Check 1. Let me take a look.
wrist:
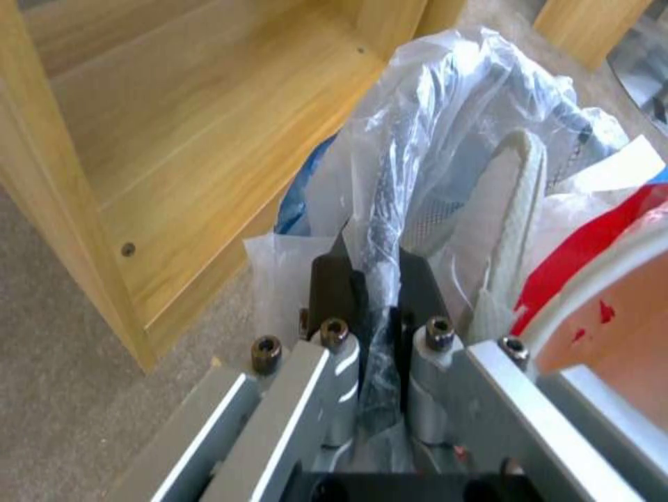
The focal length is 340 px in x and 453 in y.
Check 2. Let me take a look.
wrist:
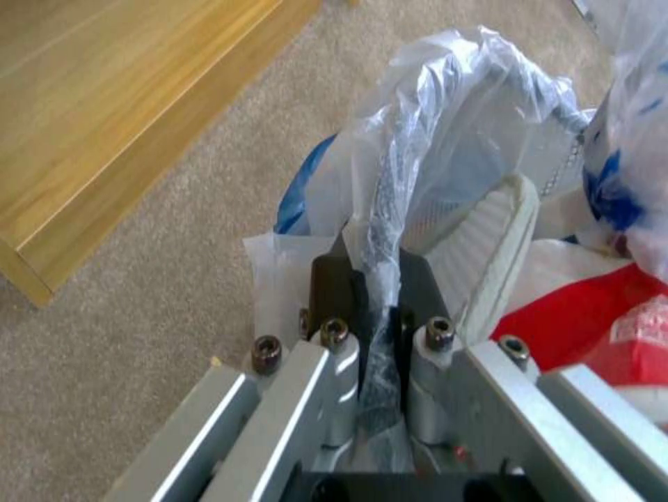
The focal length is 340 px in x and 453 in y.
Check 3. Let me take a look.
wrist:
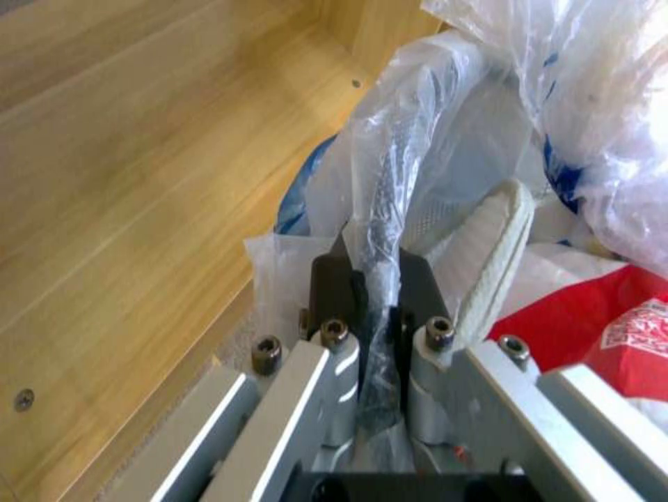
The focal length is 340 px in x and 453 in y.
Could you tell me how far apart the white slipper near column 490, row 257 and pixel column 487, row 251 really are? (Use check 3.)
About 4 mm.
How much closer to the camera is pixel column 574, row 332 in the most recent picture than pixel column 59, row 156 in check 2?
200 mm.
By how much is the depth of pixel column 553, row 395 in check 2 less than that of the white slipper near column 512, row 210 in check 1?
49 mm.
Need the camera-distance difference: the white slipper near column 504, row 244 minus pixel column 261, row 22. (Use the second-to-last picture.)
About -364 mm.
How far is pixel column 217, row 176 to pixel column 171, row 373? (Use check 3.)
About 178 mm.
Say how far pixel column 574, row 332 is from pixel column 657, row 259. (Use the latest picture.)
About 36 mm.
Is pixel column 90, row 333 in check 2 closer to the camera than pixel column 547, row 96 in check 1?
No.
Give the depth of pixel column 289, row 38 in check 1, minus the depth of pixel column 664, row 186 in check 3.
482 mm.
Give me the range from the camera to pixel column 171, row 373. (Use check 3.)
About 328 mm.
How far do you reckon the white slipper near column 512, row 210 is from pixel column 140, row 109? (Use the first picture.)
About 487 mm.
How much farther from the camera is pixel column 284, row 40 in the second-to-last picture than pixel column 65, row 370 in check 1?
197 mm.
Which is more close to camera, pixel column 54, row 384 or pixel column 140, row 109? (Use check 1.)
Pixel column 54, row 384.
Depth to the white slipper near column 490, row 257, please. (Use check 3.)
About 123 mm.
